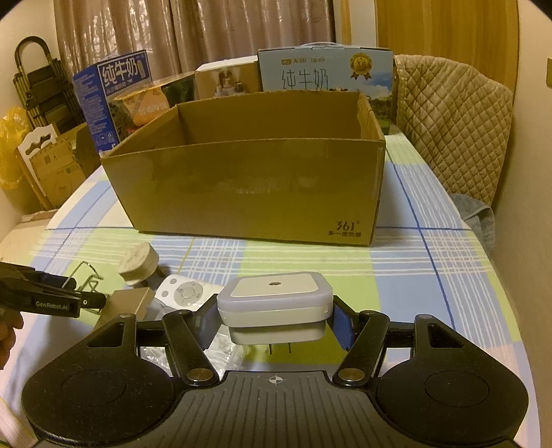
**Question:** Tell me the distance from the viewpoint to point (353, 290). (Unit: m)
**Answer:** Depth: 0.244 meters.

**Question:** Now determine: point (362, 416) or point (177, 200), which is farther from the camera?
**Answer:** Point (177, 200) sits farther back.

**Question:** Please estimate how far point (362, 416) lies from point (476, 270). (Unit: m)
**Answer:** Just about 0.287 meters.

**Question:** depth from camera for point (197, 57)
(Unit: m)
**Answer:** Maybe 1.140 meters.

